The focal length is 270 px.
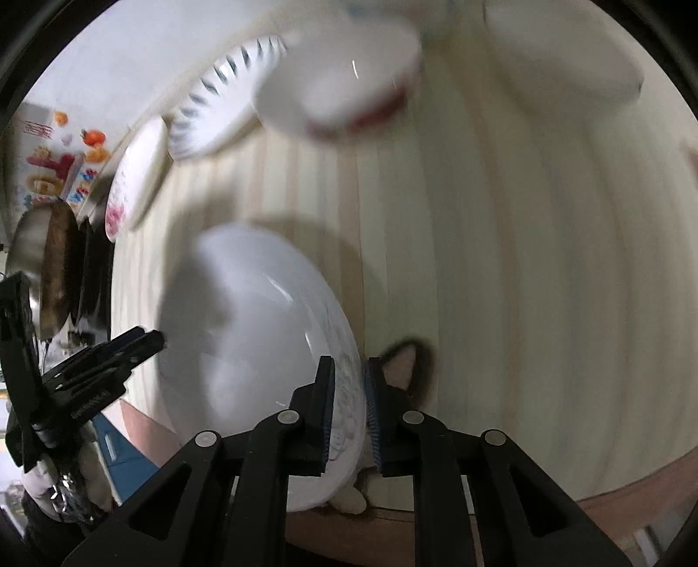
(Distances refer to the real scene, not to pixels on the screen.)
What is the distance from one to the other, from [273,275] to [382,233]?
74 millimetres

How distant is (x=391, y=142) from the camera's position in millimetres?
164

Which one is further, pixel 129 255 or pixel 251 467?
pixel 129 255

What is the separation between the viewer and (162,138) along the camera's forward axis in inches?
11.03

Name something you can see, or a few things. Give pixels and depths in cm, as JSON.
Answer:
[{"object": "wide white porcelain plate", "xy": [252, 348], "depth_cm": 17.8}, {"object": "striped tabletop", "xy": [502, 261], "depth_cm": 13.7}]

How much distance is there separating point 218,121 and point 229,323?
9.57 inches

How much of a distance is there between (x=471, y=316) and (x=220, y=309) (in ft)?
0.568

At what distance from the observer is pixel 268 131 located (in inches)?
8.20

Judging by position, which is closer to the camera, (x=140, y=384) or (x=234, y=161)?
(x=234, y=161)

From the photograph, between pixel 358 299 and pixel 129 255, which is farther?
pixel 129 255

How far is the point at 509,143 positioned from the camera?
13.4 cm

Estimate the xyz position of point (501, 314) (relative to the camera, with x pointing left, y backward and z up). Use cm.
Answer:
(-8.7, -13.6, -1.3)

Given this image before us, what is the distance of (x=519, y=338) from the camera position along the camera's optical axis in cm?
13.1

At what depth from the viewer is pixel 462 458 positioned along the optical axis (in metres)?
0.061

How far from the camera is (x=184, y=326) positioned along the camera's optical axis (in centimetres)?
18.9

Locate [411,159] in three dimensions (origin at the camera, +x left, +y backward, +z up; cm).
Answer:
(-4.1, -15.9, 8.6)

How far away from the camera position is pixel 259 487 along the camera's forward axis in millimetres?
47

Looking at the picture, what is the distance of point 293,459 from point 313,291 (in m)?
0.094
